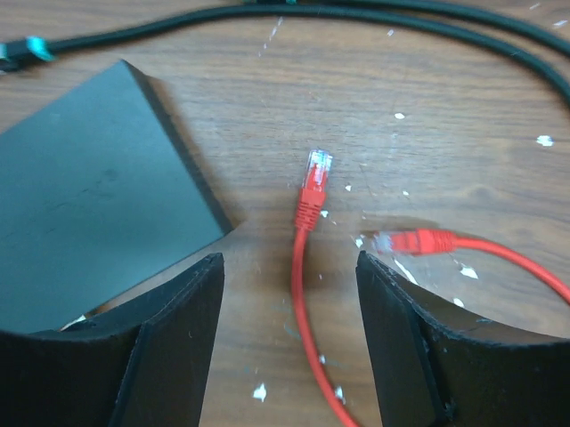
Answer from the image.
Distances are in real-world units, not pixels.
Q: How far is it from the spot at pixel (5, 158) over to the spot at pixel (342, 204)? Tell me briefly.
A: Around 17.4cm, point to point.
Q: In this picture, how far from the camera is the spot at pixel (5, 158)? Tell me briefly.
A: Maybe 17.2cm.
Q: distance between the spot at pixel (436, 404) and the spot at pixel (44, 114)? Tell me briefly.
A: About 20.1cm, straight-line.
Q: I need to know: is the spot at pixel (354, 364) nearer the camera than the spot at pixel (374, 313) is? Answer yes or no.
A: No.
